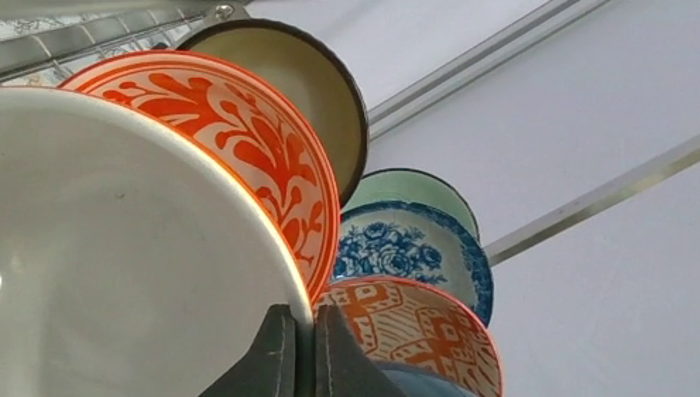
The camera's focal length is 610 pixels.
The surface at <655, 55> or the surface at <306, 130>, which one's closer? -> surface at <306, 130>
How far from the camera would you say the surface at <227, 387> is? Measure in cm. -> 8.9
What is the distance between the camera and the surface at <218, 26>? Measure in cm. -> 28.8
Distance between the surface at <4, 353> and the surface at <654, 4> please
Measure in cm. -> 69.3
Of the surface at <4, 353> and the surface at <654, 4>, which lies nearer to the camera? -> surface at <4, 353>
How far off is the surface at <72, 303> from whoever took this picture? Measure in cm. -> 16.8
